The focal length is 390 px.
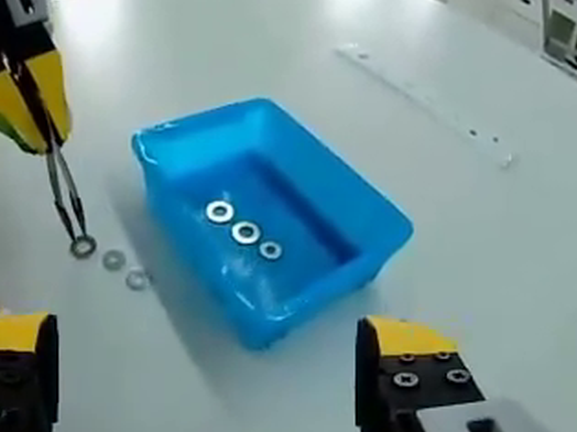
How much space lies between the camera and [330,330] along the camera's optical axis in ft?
0.780

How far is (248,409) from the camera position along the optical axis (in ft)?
0.639

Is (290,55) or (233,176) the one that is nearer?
(233,176)

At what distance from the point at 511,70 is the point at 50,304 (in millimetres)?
800

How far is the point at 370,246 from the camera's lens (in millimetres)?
262

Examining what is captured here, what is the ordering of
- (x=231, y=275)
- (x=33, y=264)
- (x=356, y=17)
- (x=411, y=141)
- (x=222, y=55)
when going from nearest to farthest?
(x=231, y=275), (x=33, y=264), (x=411, y=141), (x=222, y=55), (x=356, y=17)

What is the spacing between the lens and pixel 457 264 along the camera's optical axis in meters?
0.290

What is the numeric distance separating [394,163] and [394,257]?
0.372ft

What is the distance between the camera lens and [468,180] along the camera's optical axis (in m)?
0.366

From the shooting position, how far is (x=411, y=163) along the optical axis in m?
0.368

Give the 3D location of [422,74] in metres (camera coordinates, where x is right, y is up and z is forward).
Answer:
(0.204, 0.197, 0.521)

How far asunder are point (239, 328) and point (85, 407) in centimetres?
9.8

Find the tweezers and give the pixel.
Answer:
(61, 180)

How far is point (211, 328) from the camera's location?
0.734 ft

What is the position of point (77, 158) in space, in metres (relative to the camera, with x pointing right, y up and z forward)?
(-0.180, 0.046, 0.294)

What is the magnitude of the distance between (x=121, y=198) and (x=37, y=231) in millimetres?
71

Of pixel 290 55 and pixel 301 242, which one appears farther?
pixel 290 55

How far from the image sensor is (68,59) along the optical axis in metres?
0.406
